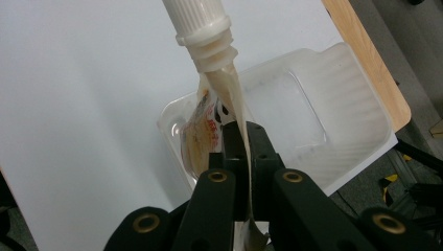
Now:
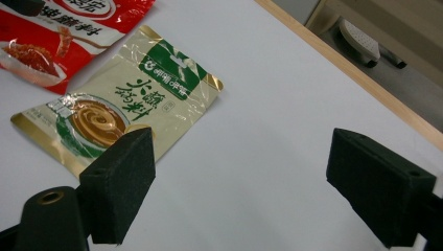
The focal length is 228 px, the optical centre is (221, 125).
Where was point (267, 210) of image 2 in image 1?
[151, 42]
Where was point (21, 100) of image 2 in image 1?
out of view
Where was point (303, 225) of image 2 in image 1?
[177, 61]
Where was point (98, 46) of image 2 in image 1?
out of view
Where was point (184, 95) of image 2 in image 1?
out of view
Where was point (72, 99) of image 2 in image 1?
out of view
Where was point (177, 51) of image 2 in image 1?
out of view
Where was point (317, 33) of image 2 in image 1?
out of view
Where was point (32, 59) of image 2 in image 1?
out of view
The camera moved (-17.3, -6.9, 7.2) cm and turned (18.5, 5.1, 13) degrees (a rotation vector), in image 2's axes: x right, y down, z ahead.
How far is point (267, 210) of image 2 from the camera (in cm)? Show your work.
Match in image 1: (151, 42)
Lens distortion: small
Without the rotation = (151, 42) rotated by (-18.5, -5.1, -13) degrees = (124, 137)
Shift in x = 124 - 267 = -143 px
Pixels from centre = 124 - 221 = -97 px
Depth = (focal length · move right - pixels from centre · move ahead) / shift = (228 · (-17.3) - (-97) · 7.2) / (-143) = (-3944.4 - (-698.4)) / (-143) = -3246 / (-143) = 22.7 cm
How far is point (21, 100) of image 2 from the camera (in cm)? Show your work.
Match in image 1: out of view, so can't triangulate
Depth by eye ≈ 21.7 cm
